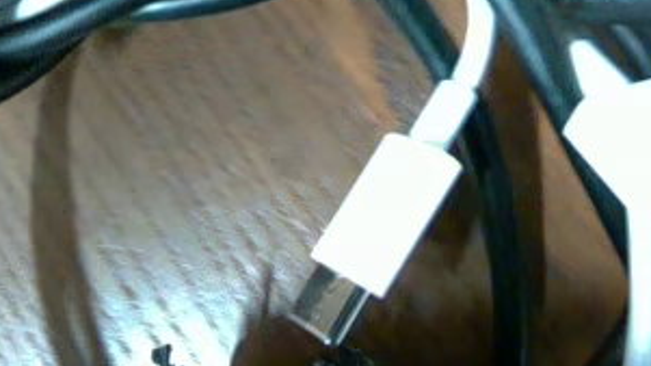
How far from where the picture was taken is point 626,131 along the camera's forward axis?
79 millimetres

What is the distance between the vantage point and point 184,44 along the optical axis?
0.336 feet

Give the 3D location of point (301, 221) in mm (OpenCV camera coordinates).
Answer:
(-4, 6, 100)

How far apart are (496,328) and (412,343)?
0.038ft

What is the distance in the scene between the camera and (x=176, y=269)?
0.337 feet

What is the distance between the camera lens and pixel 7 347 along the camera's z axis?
107 mm

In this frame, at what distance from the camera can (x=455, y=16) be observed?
96mm

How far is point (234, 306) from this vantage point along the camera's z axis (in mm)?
101

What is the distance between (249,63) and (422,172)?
0.115ft

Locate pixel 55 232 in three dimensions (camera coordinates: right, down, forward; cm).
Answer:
(-4.2, 0.8, 10.6)

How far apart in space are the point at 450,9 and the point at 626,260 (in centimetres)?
3.9

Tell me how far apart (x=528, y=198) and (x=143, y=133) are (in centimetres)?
5.5

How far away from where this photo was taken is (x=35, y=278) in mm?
106

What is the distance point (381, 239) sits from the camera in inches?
3.07

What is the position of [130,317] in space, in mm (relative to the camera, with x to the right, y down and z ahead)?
(-29, 20, 104)

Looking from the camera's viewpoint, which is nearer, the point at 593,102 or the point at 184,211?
the point at 593,102

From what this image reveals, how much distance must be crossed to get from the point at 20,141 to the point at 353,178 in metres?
0.053

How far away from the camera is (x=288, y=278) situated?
0.100 metres

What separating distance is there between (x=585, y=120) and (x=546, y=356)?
33mm

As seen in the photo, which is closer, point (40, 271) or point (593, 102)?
point (593, 102)
